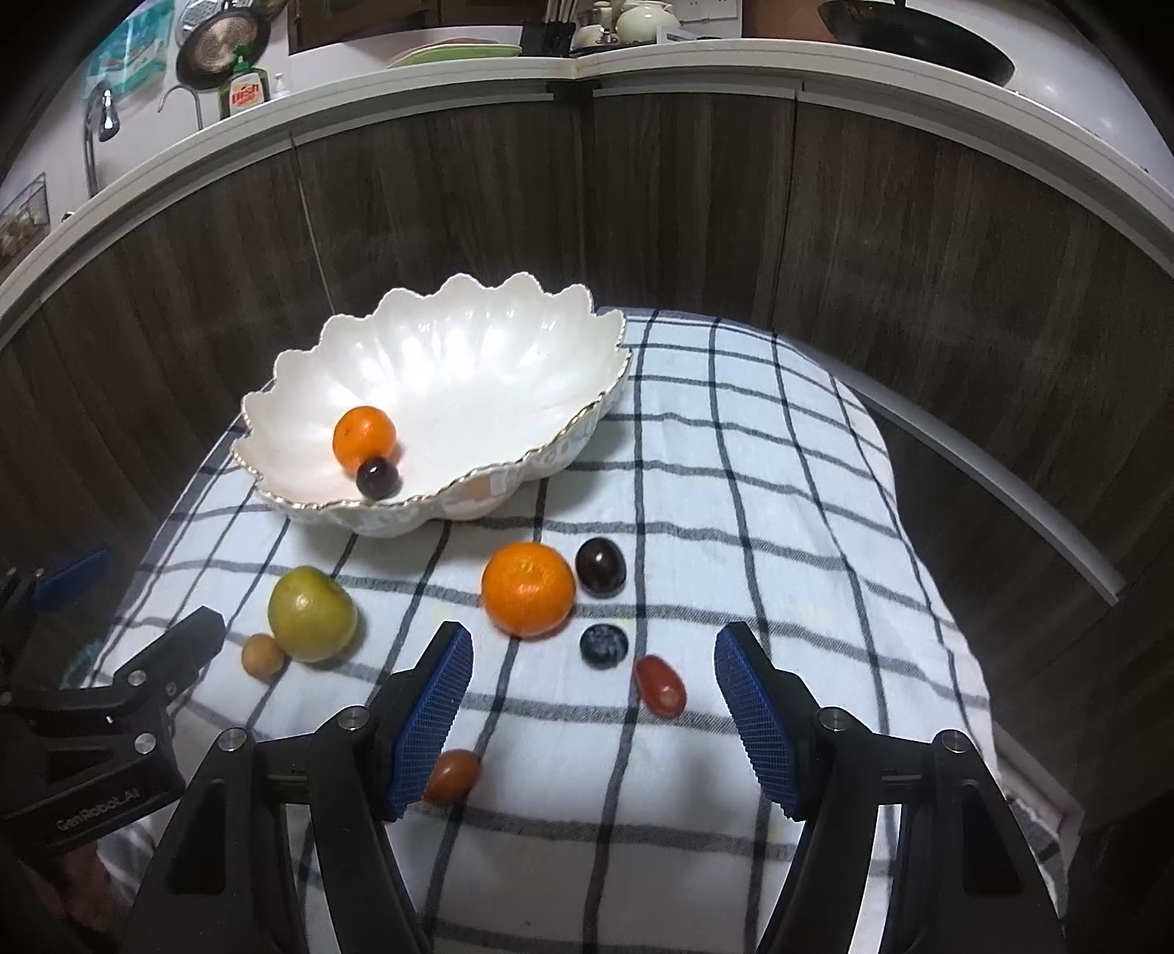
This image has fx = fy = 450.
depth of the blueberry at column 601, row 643 19.2cm.
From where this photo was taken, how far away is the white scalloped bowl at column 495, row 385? 35.2cm.
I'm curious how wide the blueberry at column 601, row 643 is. 2.1cm.
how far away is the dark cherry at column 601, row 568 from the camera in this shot 21.4cm.
